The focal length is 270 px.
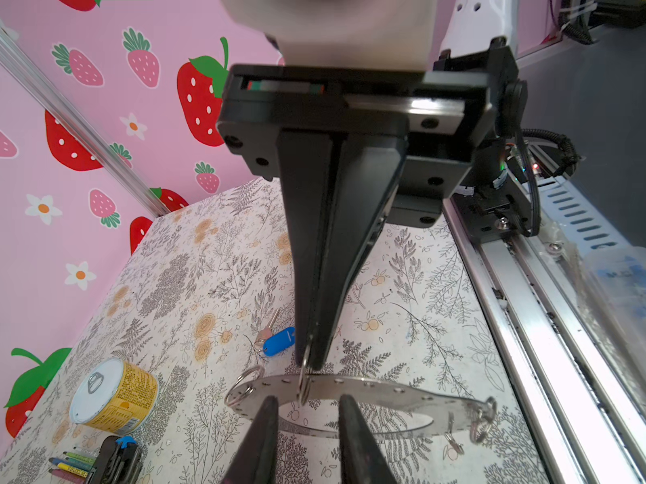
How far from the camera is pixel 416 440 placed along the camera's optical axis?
0.732ft

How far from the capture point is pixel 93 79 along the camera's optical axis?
23.12 inches

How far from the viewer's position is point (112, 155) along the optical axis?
698 mm

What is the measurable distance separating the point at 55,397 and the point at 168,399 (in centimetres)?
27.6

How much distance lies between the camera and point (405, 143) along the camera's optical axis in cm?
9.3

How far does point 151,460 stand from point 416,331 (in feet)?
1.09

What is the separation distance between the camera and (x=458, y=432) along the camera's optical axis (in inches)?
8.61

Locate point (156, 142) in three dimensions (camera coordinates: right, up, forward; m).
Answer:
(-0.427, 0.236, 0.681)

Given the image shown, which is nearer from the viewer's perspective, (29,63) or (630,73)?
(630,73)

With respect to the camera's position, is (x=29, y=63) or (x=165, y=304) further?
(x=29, y=63)

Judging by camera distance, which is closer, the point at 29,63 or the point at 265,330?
the point at 265,330

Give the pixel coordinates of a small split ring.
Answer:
(305, 380)

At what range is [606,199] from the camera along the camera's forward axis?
302mm

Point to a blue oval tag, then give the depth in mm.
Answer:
[278,341], 332 mm

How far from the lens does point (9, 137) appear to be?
0.53 meters

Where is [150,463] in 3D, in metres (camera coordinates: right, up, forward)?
(-0.200, -0.240, 0.292)

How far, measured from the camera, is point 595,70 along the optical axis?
43.8 cm

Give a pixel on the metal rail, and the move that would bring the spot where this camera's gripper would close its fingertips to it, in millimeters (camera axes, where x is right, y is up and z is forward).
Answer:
[521,318], offset (189, -12, 166)

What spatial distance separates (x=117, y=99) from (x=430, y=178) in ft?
2.52

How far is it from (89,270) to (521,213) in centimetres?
82.5
